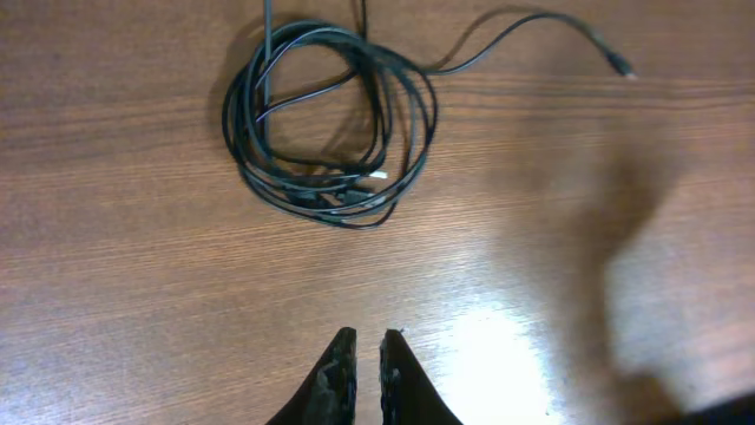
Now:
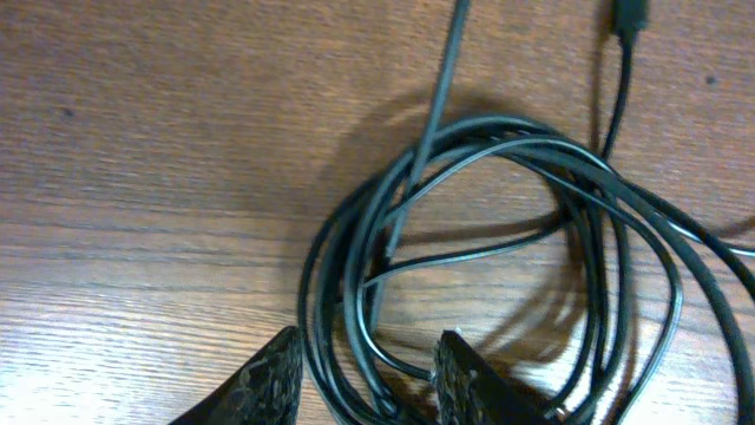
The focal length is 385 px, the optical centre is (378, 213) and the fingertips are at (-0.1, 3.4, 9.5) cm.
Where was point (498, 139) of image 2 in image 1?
[307, 34]
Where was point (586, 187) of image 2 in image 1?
[359, 53]
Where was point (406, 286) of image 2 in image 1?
[280, 121]
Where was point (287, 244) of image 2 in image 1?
[209, 111]
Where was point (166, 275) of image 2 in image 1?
[143, 140]
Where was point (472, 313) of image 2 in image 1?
[318, 130]
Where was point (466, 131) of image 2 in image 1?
[288, 30]
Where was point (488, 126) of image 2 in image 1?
[299, 27]
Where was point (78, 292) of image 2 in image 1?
[92, 159]
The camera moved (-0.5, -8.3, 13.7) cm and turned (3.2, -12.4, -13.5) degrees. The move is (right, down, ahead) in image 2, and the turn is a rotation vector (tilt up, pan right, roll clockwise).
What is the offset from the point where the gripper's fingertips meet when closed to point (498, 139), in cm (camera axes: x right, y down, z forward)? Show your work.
Same point in image 1: (307, 34)
Lens distortion: small
Corrected for the turn = (307, 34) rotated by (-3.2, 12.4, 13.5) degrees = (431, 59)
Disparity in y = 59 - 139 = -80 px
Pixels from centre = 59 - 213 = -154 px
Depth = (focal length · move down - pixels from centre · move ahead) / disparity = (385 · (-8.3) - (-154) · 13.7) / (-80) = (-3195.5 - (-2109.8)) / (-80) = -1085.7 / (-80) = 13.6 cm
Right of the camera = (x - centre x) · depth / focal length = (498 - 378) · 13.6 / 385 = 4.2 cm
Down from the camera = (y - centre y) · depth / focal length = (139 - 213) · 13.6 / 385 = -2.6 cm
Offset = (right, down, depth) - fingertips = (4.2, -2.6, 13.6) - (-0.1, 3.4, 9.5) = (4.3, -6.0, 4.1) cm
Would the fingertips close on that exact spot? no
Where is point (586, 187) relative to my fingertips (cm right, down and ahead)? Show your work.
Same point in image 1: (359, 53)
Lens distortion: small
Corrected for the turn = (359, 53) rotated by (-3.2, 12.4, 13.5) degrees = (477, 84)
Disparity in x = 477 - 586 = -109 px
Pixels from centre = 477 - 378 = 99 px
Depth = (focal length · move right - pixels from centre · move ahead) / disparity = (385 · (-0.5) - 99 · 13.7) / (-109) = (-192.5 - 1356.3) / (-109) = -1548.8 / (-109) = 14.2 cm
Right of the camera = (x - centre x) · depth / focal length = (586 - 378) · 14.2 / 385 = 7.7 cm
Down from the camera = (y - centre y) · depth / focal length = (187 - 213) · 14.2 / 385 = -1.0 cm
Offset = (right, down, depth) - fingertips = (7.7, -1.0, 14.2) - (-0.1, 3.4, 9.5) = (7.8, -4.4, 4.7) cm
Would the fingertips close on that exact spot? no
